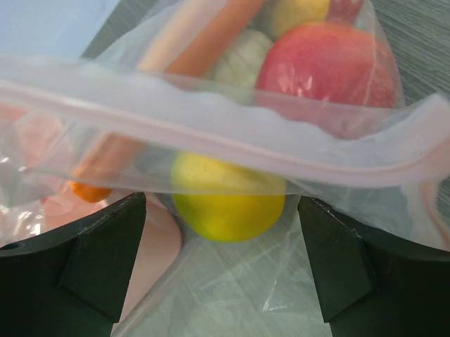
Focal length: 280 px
**The red fruit near (x=327, y=71) stays where it is. Does the yellow fruit near (x=228, y=201) need to move up or down in the image to get there?
(A) down
(B) up**
(B) up

**Consider the red fruit near (x=327, y=71). Is the yellow fruit near (x=228, y=201) to its right or its left in the image?
(A) right
(B) left**
(B) left

